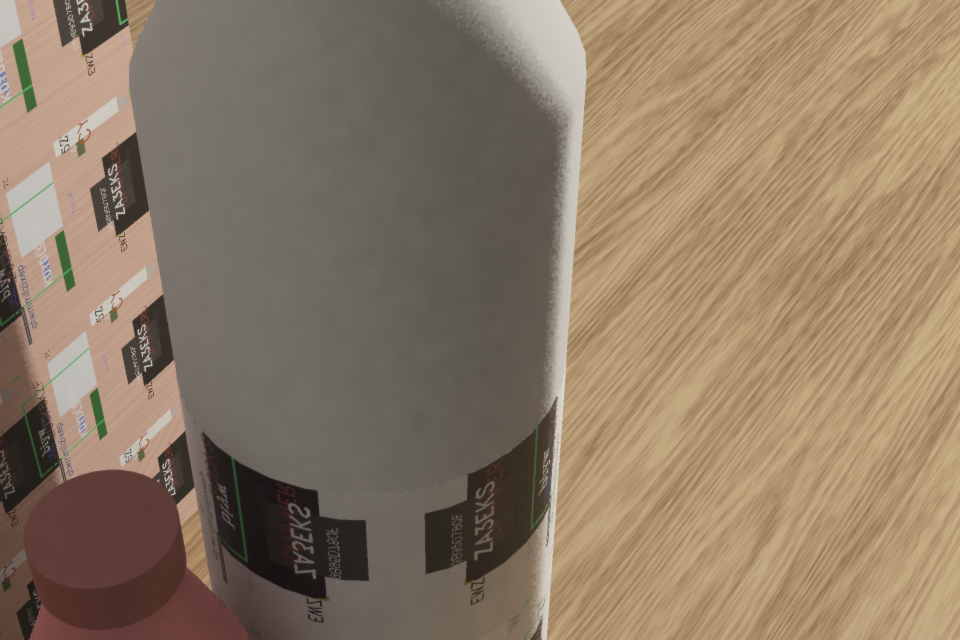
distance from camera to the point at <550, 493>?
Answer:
Around 37.0 cm
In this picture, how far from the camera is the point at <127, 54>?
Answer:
Around 40.3 cm
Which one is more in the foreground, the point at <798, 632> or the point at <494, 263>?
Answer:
The point at <494, 263>
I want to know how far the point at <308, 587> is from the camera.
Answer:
Around 35.0 cm
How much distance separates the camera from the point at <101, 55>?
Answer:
Around 39.4 cm
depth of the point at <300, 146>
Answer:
Around 27.1 cm
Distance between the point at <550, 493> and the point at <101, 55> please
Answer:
Around 15.6 cm
